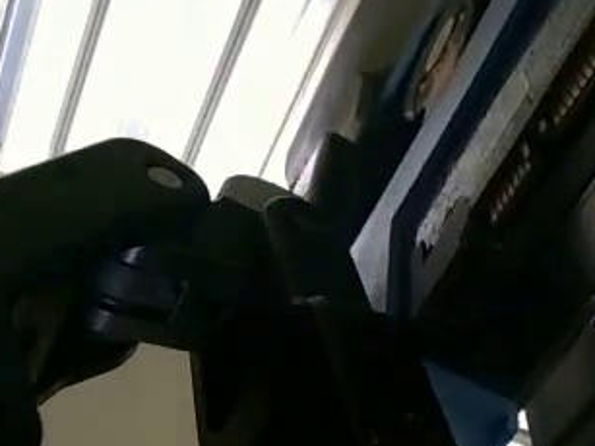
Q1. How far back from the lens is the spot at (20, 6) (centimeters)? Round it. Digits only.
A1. 25

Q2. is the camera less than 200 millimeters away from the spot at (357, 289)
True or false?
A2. true

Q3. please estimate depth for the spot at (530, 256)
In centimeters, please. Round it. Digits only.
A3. 9

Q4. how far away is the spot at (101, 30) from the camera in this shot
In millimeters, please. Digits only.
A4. 251

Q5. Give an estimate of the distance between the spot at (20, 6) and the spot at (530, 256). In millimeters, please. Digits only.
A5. 208

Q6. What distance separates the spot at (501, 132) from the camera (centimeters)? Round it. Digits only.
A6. 10

